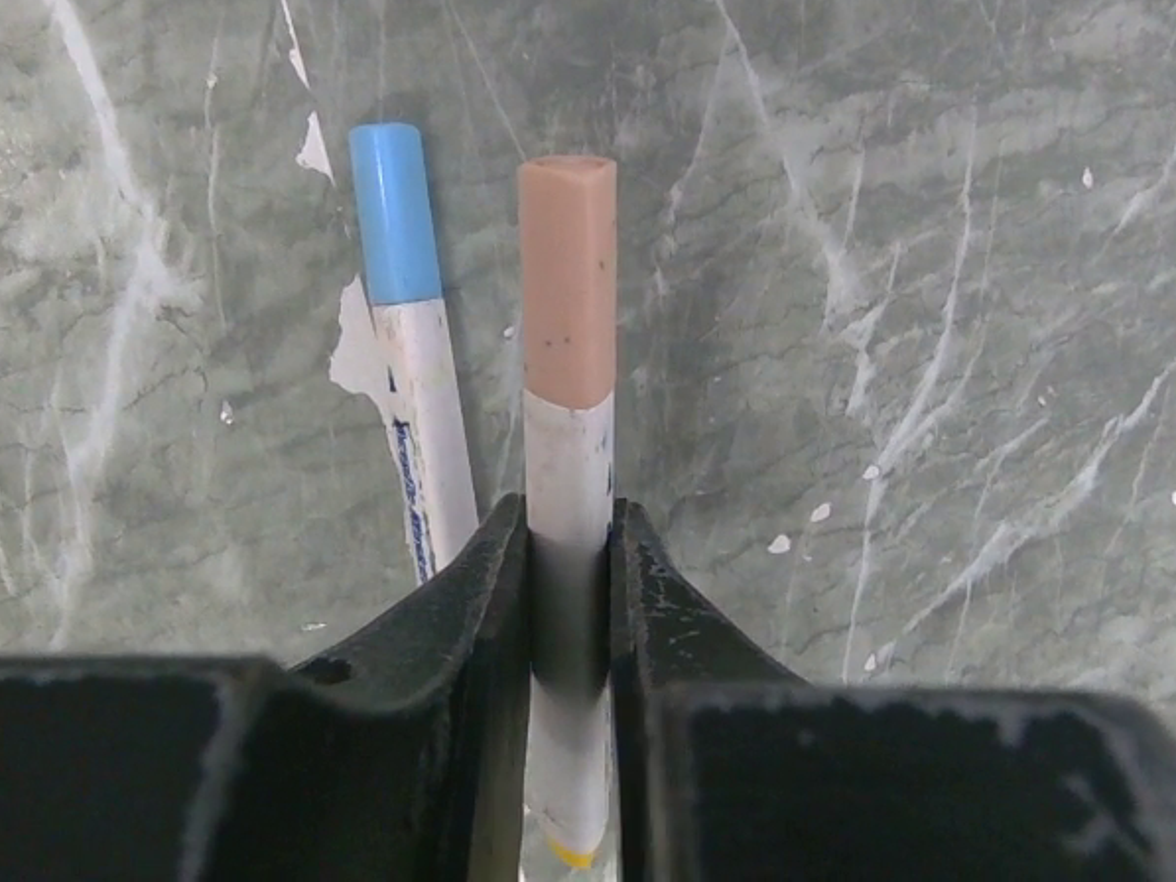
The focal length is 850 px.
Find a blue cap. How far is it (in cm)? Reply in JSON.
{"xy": [389, 168], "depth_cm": 14.5}
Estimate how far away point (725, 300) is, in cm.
16.6
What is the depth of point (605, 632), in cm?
12.4
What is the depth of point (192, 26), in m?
0.144
